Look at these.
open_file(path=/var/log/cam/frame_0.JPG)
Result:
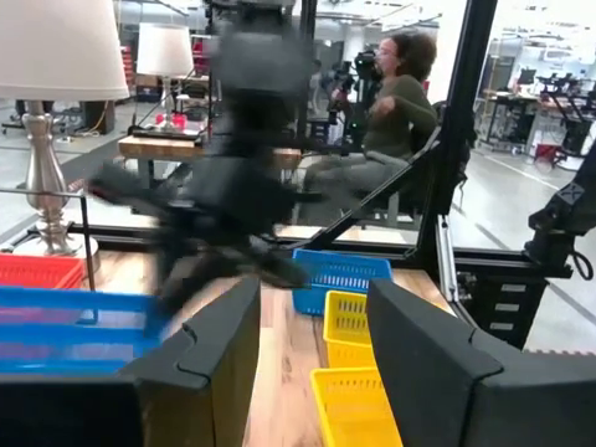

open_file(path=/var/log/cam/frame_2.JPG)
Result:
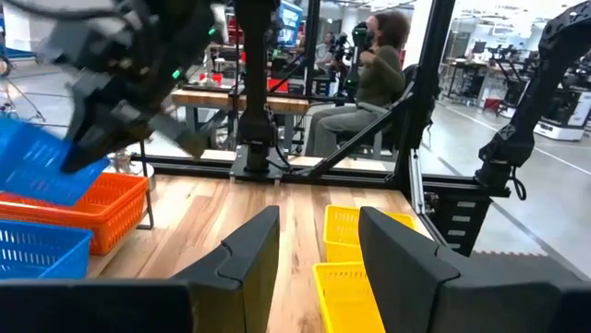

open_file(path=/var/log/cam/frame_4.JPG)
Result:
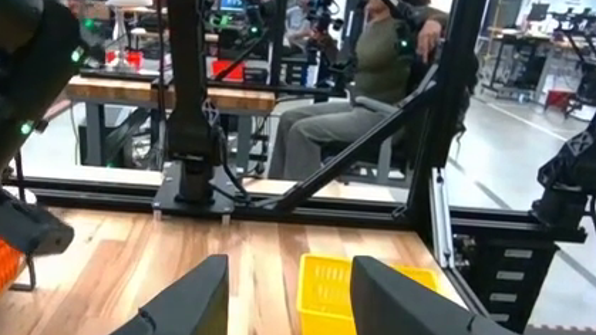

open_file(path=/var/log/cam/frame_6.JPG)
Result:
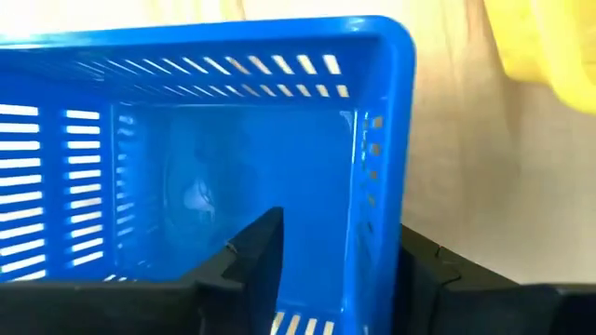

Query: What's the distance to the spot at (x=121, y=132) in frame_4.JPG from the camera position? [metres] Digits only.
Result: 2.054
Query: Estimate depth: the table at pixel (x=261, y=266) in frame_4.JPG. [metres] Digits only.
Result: 0.623
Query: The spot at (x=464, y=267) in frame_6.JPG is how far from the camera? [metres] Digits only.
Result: 0.064
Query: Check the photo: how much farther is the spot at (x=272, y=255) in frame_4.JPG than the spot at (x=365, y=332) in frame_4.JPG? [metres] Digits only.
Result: 0.564
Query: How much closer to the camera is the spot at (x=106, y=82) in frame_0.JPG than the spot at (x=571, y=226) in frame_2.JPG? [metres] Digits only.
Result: 2.042
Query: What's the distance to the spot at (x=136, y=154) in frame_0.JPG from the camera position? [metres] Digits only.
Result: 1.776
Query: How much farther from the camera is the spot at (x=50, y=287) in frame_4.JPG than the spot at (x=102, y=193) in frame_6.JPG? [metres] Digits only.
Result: 0.357
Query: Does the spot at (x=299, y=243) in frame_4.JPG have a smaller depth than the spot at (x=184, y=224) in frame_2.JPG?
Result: no
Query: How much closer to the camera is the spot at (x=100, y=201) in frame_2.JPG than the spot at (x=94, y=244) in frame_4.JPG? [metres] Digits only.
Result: 0.126
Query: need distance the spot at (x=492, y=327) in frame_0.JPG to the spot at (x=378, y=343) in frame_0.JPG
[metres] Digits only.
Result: 0.837
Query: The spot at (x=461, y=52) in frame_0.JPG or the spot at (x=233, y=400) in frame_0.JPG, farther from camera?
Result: spot at (x=461, y=52) in frame_0.JPG
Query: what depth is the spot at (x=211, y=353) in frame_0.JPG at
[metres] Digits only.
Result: 0.063
